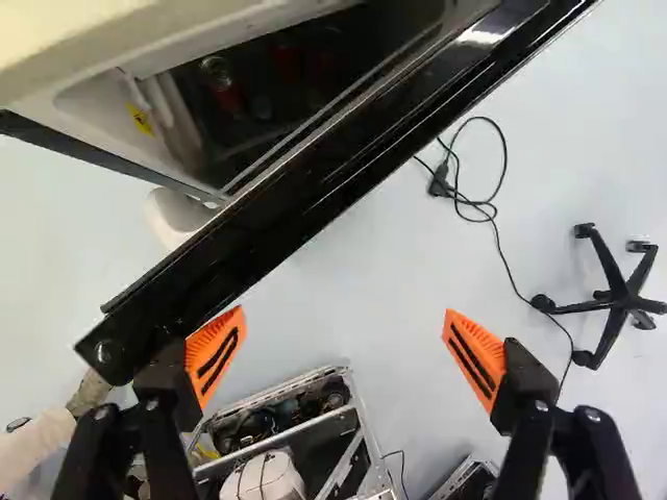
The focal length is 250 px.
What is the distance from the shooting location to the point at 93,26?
112 millimetres

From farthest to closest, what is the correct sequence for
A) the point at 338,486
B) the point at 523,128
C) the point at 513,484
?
the point at 523,128 → the point at 338,486 → the point at 513,484

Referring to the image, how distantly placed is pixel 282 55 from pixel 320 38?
6.8cm

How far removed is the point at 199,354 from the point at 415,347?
1024 mm

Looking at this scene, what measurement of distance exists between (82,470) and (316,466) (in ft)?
2.230

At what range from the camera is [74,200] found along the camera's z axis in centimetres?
77.0

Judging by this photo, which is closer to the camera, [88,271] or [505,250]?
[88,271]

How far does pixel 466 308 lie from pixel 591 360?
2.085 ft

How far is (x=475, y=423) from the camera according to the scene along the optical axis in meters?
1.114

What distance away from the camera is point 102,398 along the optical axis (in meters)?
0.775

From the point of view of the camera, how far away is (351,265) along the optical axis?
957 millimetres

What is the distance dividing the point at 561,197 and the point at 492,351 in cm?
131.9

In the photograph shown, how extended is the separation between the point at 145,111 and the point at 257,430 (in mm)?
922

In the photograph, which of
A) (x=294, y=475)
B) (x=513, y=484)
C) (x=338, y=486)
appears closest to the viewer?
(x=513, y=484)

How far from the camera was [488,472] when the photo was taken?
3.353 feet

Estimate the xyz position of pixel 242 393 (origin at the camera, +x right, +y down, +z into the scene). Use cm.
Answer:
(-37.6, 49.0, 92.1)

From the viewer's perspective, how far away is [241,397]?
3.023ft

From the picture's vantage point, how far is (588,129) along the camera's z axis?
105.2cm

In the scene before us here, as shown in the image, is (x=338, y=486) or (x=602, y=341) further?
(x=602, y=341)

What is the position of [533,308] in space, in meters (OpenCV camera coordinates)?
(0.849, 0.212, 1.107)

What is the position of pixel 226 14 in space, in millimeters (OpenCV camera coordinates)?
(-65, -138, 134)

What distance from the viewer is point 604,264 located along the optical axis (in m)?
1.006

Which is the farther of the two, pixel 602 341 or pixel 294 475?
pixel 602 341
